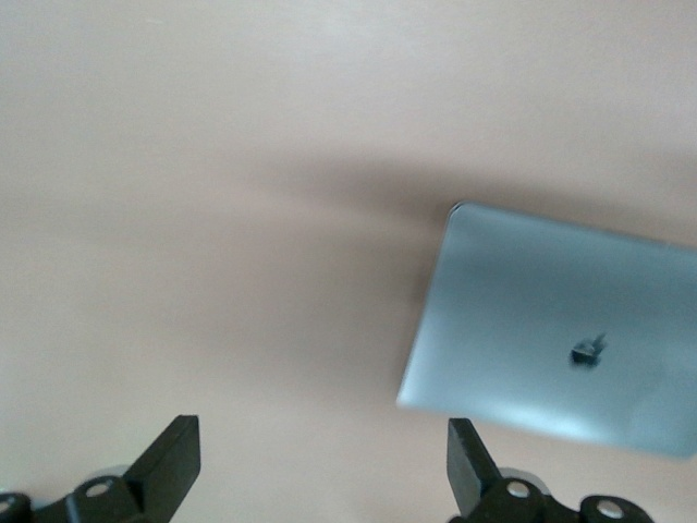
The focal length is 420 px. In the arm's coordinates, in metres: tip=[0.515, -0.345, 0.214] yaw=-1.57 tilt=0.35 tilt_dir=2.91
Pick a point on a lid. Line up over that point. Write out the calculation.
Lid: pixel (555, 328)
Going straight down, the gripper lands at: (359, 231)
Error right in the image ~ 0.177 m
Error up in the image ~ -0.088 m
Image right, in the arm's axes = (cos(yaw), sin(yaw)) = (cos(-1.57), sin(-1.57)) = (0.001, -1.000)
Image up, in the arm's axes = (-sin(yaw), cos(yaw)) = (1.000, 0.001)
Move = error right * image right + error up * image up = 0.177 * (0.001, -1.000) + (-0.088) * (1.000, 0.001) = (-0.088, -0.177) m
New position = tip + move = (0.515, -0.345) + (-0.088, -0.177) = (0.427, -0.522) m
Length of the move = sqrt((-0.088)**2 + (-0.177)**2) = 0.198 m
Lined up already (within 0.02 m)? 0.198 >= 0.02, so no
